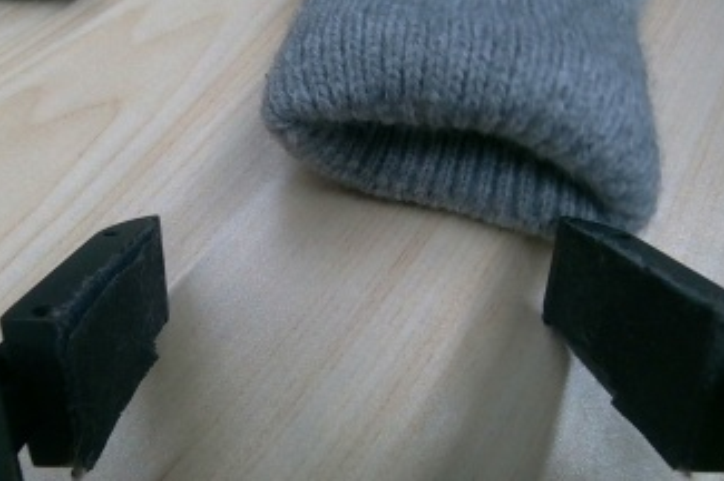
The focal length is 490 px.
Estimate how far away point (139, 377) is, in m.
0.08
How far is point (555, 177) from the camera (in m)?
0.09
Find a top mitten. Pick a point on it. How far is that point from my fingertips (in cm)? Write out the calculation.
Where the fingertips would meet: at (355, 246), depth ≈ 11.4 cm
Top mitten: at (457, 94), depth ≈ 8.7 cm
Ahead = object depth − fingertip depth = 8.7 − 11.4 = -2.7 cm
Right of the fingertips ≈ 1.6 cm
Down from the fingertips ≈ -2.9 cm
Total distance = √(ahead² + right² + down²) = √((-2.7)² + 1.6² + (-2.9)²) = 4.3 cm
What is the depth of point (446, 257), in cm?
11.2
